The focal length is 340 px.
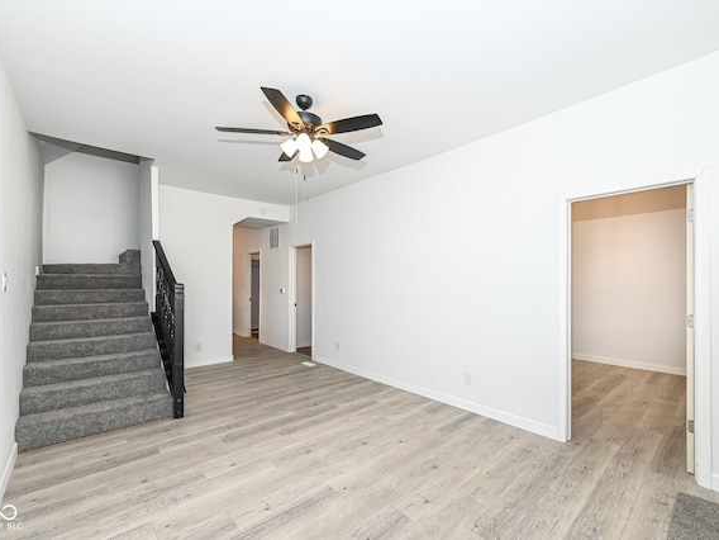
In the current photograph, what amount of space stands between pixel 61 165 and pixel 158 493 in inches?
202

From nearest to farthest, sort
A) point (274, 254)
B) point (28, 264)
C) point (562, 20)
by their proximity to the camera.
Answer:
point (562, 20) → point (28, 264) → point (274, 254)

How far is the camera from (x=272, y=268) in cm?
696

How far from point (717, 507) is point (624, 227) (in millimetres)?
4567

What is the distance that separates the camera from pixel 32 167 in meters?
3.78

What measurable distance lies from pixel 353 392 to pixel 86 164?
17.3 ft

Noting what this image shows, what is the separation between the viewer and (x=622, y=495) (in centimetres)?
216

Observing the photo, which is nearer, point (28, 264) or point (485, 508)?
point (485, 508)

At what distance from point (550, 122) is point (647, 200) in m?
3.53

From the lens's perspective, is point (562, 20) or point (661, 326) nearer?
point (562, 20)

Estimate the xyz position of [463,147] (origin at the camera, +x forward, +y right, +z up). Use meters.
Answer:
(3.65, 1.15, 1.34)

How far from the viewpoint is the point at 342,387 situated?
14.5ft

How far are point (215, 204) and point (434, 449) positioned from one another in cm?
497

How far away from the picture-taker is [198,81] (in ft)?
8.34

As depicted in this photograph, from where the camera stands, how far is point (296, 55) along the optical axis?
2222 mm

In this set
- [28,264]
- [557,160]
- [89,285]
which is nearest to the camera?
[557,160]

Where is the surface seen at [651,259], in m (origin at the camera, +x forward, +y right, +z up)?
(5.10, 4.56, 0.17)

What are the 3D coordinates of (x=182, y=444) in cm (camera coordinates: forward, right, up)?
(291, -150, -148)

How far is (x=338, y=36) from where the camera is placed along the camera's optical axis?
204 cm

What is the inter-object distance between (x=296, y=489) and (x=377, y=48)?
294cm

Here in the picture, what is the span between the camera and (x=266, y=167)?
435 cm

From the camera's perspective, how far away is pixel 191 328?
5447 mm

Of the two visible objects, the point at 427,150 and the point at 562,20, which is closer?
the point at 562,20
